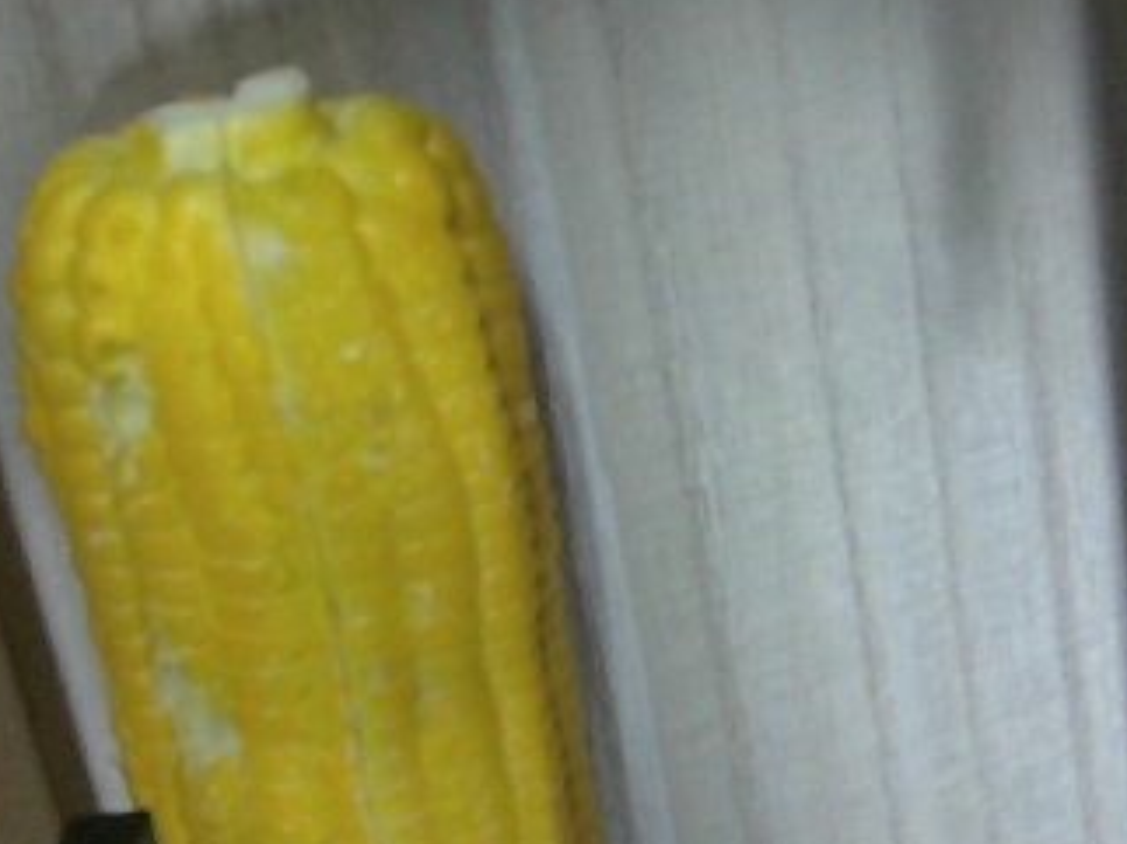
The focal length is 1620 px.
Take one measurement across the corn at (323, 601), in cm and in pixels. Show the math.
Physical size ≈ 4.8 cm
Opposite edges: (96, 640), (559, 561)
Apparent size = √((559 − 96)² + (640 − 561)²) = 470 px
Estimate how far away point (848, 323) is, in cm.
20.5
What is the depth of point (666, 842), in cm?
22.0
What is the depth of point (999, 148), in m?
0.201
